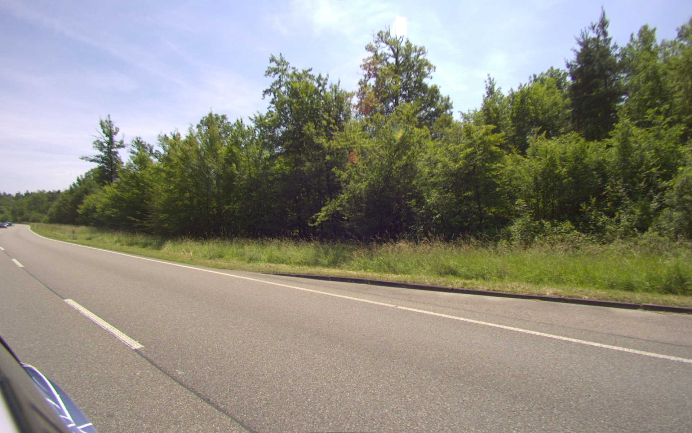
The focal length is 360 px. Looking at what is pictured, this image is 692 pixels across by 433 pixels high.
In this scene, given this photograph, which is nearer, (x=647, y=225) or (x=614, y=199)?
(x=647, y=225)

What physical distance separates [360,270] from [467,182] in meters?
7.06

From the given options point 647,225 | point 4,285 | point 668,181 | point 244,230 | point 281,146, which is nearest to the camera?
point 4,285

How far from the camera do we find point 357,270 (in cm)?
1222

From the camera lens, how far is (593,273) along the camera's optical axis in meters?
8.82

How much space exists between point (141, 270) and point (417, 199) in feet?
45.6

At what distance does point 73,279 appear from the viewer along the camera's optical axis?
9755mm

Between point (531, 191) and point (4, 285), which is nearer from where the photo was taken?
point (4, 285)

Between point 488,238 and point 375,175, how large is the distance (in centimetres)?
512

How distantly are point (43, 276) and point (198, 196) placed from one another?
673 inches

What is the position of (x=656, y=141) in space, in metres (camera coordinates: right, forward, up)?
(13.03, 14.83, 2.95)

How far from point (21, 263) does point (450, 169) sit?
17.7 metres

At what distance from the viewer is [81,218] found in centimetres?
6250

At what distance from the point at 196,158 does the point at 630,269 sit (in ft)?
77.8

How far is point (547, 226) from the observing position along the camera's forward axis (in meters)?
13.6

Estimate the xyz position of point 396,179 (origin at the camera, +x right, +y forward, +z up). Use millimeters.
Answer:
(2474, 15976, 1533)

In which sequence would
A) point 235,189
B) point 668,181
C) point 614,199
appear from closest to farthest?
point 668,181
point 614,199
point 235,189

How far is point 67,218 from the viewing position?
7551 cm

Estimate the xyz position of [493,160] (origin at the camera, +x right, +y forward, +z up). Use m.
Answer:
(6.62, 15.60, 2.32)

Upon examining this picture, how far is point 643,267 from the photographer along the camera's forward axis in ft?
28.2

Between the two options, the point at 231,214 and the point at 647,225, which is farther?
the point at 231,214

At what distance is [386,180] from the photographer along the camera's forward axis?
55.8 ft

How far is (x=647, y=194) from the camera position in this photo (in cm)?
1315
